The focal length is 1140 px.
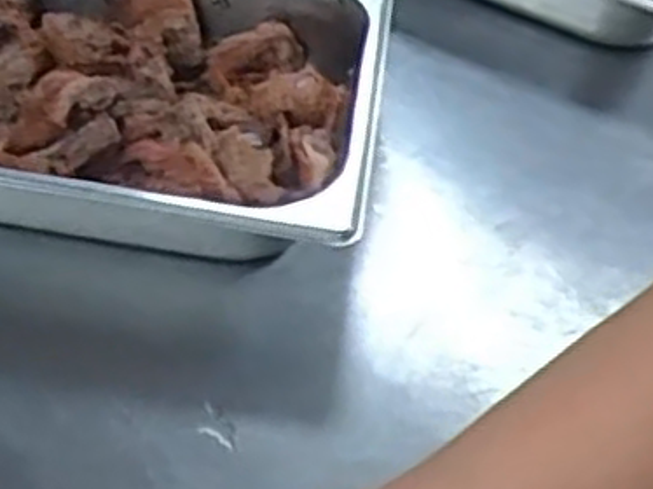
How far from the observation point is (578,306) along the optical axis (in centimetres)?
65.3

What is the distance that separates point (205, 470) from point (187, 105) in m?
0.228

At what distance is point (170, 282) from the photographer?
25.25 inches

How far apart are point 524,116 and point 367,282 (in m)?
0.208

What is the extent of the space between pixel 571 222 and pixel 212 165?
0.227m

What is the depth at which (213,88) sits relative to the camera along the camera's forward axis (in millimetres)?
739

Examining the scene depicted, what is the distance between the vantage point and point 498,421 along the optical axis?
1.199 ft

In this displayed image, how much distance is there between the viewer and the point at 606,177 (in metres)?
0.749

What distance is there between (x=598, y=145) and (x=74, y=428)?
15.93 inches

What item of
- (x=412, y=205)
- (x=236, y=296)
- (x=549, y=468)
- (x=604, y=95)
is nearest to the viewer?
(x=549, y=468)

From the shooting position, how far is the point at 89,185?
58.3 cm

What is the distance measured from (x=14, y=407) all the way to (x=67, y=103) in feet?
0.577

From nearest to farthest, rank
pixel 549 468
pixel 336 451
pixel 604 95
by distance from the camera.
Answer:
1. pixel 549 468
2. pixel 336 451
3. pixel 604 95

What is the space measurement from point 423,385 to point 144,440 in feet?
0.485

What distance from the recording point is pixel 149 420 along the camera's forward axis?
56.9 centimetres

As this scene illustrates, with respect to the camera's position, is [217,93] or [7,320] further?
[217,93]

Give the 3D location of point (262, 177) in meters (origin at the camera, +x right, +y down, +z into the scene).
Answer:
(-0.036, -0.038, 0.646)

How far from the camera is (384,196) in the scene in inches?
27.81

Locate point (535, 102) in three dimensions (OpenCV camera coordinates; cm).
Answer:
(14.4, -9.9, 79.9)

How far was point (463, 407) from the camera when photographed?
1.932 ft

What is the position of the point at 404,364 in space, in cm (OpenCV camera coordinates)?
(4.1, 6.3, 61.0)

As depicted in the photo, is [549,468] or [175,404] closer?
[549,468]
